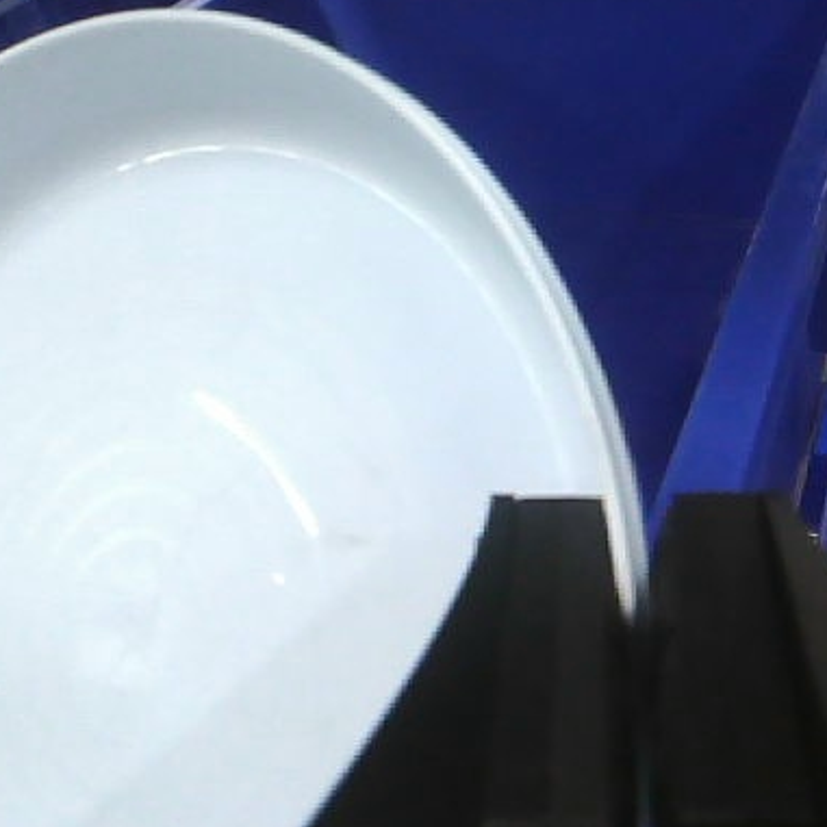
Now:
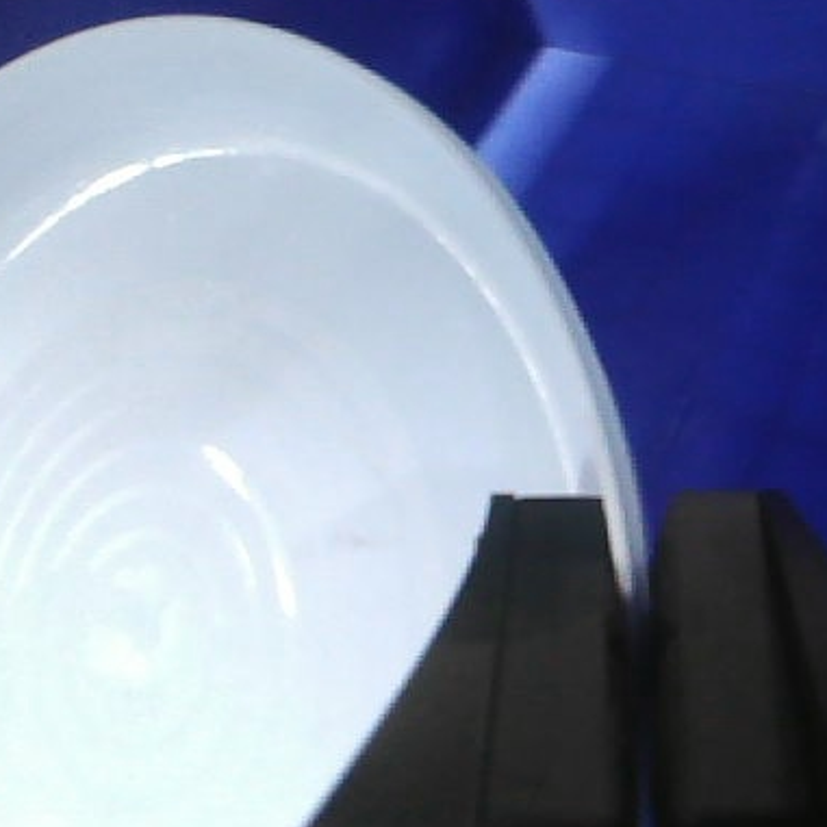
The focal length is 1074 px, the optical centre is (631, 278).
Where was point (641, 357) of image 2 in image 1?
hidden
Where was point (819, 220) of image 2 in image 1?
[591, 263]
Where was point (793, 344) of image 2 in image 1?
hidden
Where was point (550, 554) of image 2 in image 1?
on the gripper
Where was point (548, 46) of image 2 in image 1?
hidden
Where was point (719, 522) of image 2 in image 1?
on the gripper
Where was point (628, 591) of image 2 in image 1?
on the gripper
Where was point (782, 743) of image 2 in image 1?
on the gripper
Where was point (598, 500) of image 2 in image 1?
on the gripper
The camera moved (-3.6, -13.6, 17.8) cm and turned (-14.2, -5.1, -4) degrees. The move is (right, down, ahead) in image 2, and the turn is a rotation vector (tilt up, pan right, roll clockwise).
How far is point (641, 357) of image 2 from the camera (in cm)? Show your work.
Same point in image 1: hidden, so can't triangulate
Depth ≈ 38.6 cm
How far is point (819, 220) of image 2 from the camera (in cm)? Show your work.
Same point in image 1: (591, 263)
Lens distortion: small
Corrected for the turn = (591, 263) rotated by (14.2, 5.1, 4) degrees = (698, -9)
Parallax in y = -9 − 220 = -229 px
Pixels from centre = -9 − 278 = -287 px
Depth = (focal length × move down − pixels from centre × move ahead) ÷ parallax = (1074 × (-13.6) − (-287) × 17.8) ÷ (-229) = (-14606.4 − (-5108.6)) ÷ (-229) = -9497.8 ÷ (-229) = 41.5 cm
